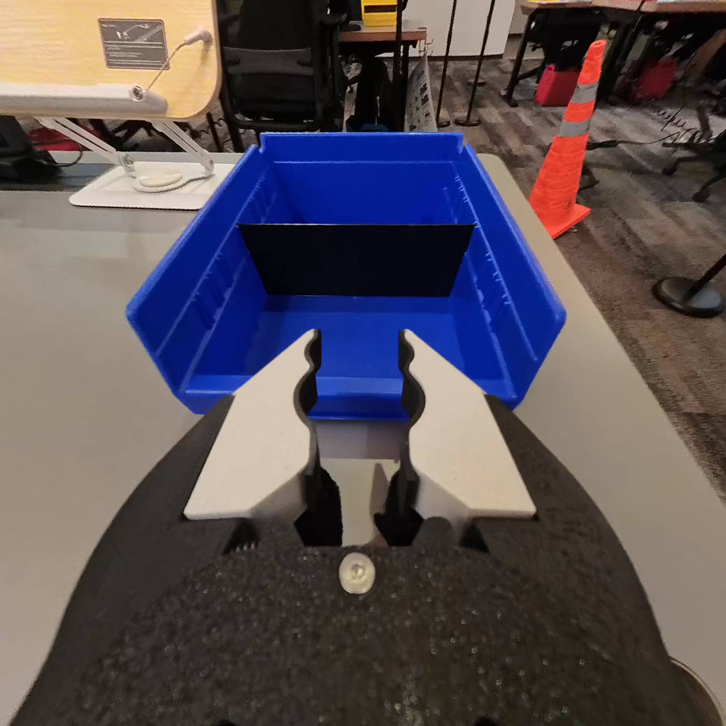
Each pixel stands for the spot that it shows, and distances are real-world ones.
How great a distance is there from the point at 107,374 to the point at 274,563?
0.927 ft

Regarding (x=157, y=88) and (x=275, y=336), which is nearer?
(x=275, y=336)

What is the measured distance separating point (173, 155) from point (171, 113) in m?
0.29

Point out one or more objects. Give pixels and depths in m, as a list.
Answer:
- blue bin (204, 283): 0.205 m
- desk (78, 353): 0.267 m

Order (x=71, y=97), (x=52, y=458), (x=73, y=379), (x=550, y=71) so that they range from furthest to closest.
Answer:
(x=550, y=71)
(x=71, y=97)
(x=73, y=379)
(x=52, y=458)

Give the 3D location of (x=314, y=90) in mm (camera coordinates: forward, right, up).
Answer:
(1401, -225, 1251)

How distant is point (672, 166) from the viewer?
2057 millimetres

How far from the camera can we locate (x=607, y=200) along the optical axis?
188.0cm

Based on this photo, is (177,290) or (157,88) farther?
(157,88)

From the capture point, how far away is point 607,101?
3.31 meters

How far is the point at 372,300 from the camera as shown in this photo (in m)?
0.30

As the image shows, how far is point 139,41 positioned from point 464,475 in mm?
502

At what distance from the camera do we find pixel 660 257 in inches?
58.79

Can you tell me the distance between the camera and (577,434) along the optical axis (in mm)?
216

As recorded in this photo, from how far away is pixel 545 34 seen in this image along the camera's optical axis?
10.082 feet

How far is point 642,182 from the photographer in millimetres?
2036

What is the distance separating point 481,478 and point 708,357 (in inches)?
62.84

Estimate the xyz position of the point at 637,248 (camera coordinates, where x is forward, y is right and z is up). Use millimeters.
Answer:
(1546, 1393, 583)
